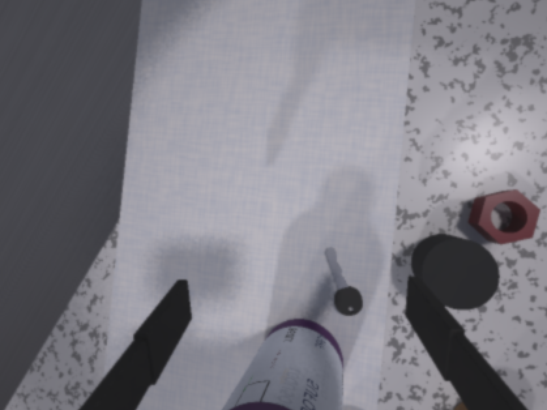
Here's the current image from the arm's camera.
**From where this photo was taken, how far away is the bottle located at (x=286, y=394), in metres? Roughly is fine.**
approximately 0.13 metres

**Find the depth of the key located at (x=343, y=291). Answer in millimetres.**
approximately 206 millimetres

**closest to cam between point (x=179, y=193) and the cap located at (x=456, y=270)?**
the cap located at (x=456, y=270)

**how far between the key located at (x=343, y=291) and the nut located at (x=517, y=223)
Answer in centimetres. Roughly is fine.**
approximately 13 centimetres

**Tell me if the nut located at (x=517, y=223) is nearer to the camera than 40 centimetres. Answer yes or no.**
yes

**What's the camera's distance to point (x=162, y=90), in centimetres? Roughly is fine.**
approximately 25 centimetres

